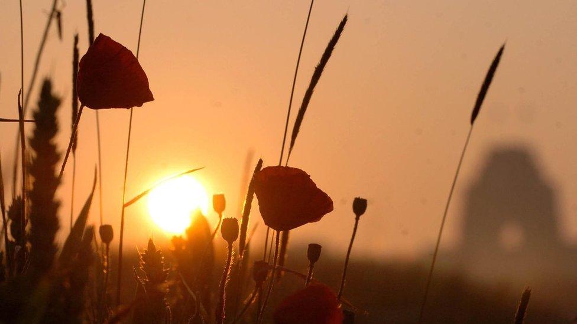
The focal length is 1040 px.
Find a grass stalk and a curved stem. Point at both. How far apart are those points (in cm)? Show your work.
Grass stalk: pixel (456, 173), depth ~ 82.1 cm
Curved stem: pixel (441, 228), depth ~ 81.0 cm
Offset across the image ~ 4.5 cm
Depth offset = 82.1 - 81.0 = 1.1 cm
Straight-line distance = sqrt(offset across the image**2 + depth offset**2) = sqrt(4.5**2 + 1.1**2) = 4.6 cm
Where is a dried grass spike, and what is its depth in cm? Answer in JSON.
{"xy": [315, 82], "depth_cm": 69.3}
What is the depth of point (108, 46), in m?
0.645
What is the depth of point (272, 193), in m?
0.630
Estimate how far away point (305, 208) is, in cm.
64.1
